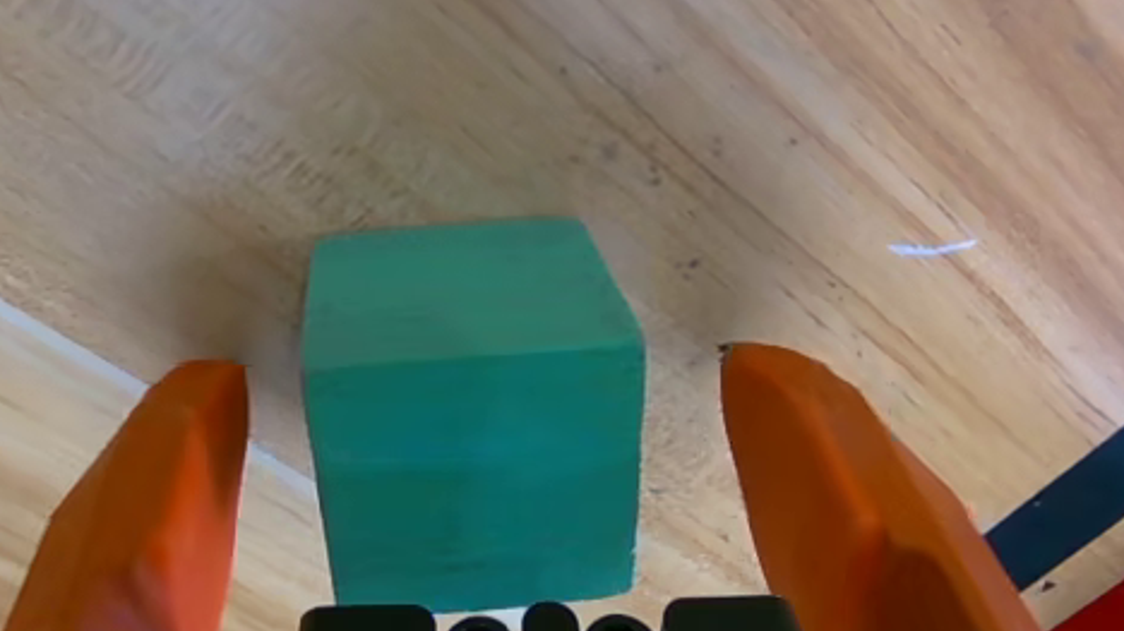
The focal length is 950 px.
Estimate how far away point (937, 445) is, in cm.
17.0
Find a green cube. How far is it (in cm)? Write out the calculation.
Location: (469, 351)
Edges: (309, 428), (642, 403)
Apparent size = sqrt((642 - 309)^2 + (428 - 403)^2) = 334 px
True size: about 3.9 cm
Depth = focal length * true size / apparent size = 950 * 3.9 / 334 = 11.1 cm
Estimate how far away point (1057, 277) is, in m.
0.154
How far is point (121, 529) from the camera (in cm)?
10.1
